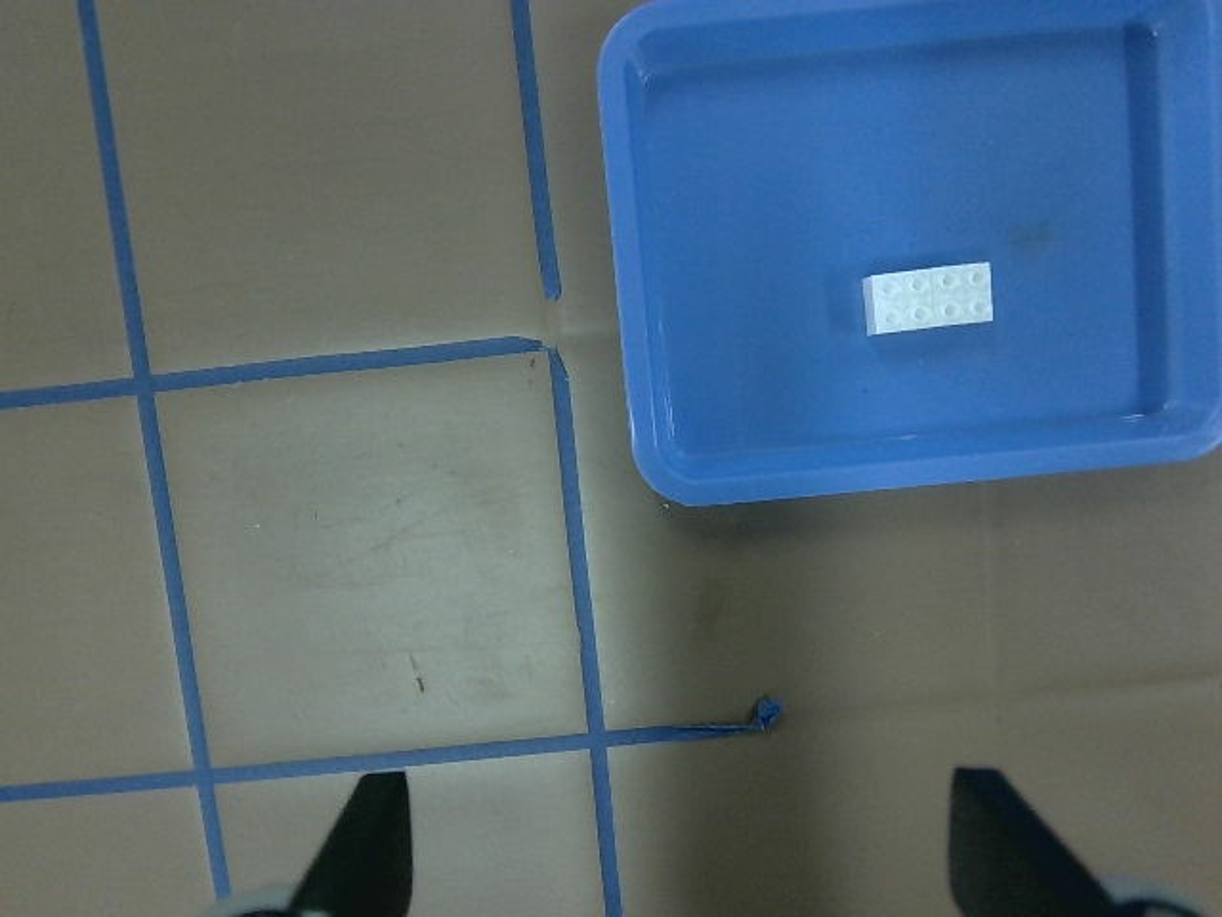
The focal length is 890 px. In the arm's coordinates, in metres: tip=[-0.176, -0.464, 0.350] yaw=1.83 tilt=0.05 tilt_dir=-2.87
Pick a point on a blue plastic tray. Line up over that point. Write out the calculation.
Blue plastic tray: at (804, 148)
Spot straight below the gripper: (643, 519)
Gap right in the picture ≈ 0.095 m
Gap up in the picture ≈ 0.209 m
Picture right, in the arm's axes = (cos(yaw), sin(yaw)) = (cos(1.83), sin(1.83)) = (-0.256, 0.967)
Picture up, in the arm's axes = (-sin(yaw), cos(yaw)) = (-0.967, -0.256)
Move = gap right · picture right + gap up · picture up = 0.095 · (-0.256, 0.967) + 0.209 · (-0.967, -0.256) = (-0.226, 0.038) m
New position = tip + move = (-0.176, -0.464) + (-0.226, 0.038) = (-0.402, -0.426) m
Length of the move = √((-0.226)² + 0.038²) = 0.229 m
Lined up already (within 0.02 m)? 0.229 ≥ 0.02, so no
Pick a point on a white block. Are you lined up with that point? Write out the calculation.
White block: at (930, 297)
Spot straight below the gripper: (643, 519)
Gap right in the picture ≈ 0.160 m
Gap up in the picture ≈ 0.123 m
Picture right, in the arm's axes = (cos(yaw), sin(yaw)) = (cos(1.83), sin(1.83)) = (-0.256, 0.967)
Picture up, in the arm's axes = (-sin(yaw), cos(yaw)) = (-0.967, -0.256)
Move = gap right · picture right + gap up · picture up = 0.160 · (-0.256, 0.967) + 0.123 · (-0.967, -0.256) = (-0.160, 0.123) m
New position = tip + move = (-0.176, -0.464) + (-0.160, 0.123) = (-0.336, -0.341) m
Length of the move = √((-0.160)² + 0.123²) = 0.202 m
Lined up (within 0.02 m)? 0.202 ≥ 0.02, so no
